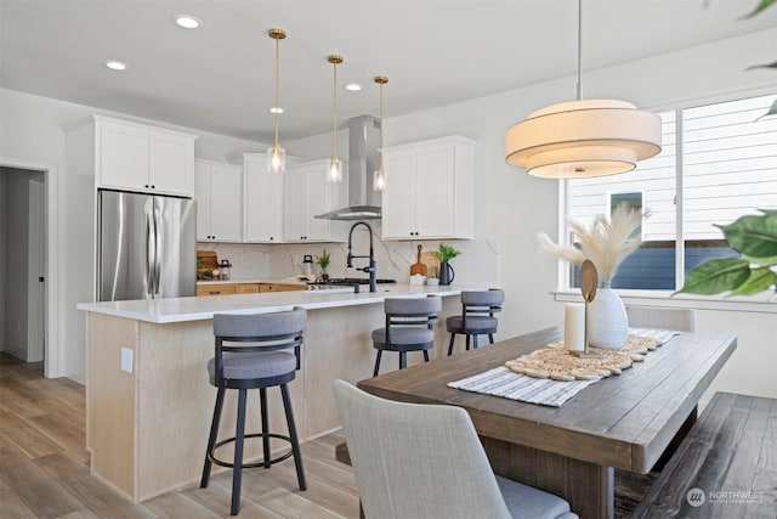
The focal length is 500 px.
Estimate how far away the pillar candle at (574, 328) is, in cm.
198.4
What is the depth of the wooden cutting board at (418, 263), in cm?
516.8
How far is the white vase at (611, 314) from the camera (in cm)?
209.4
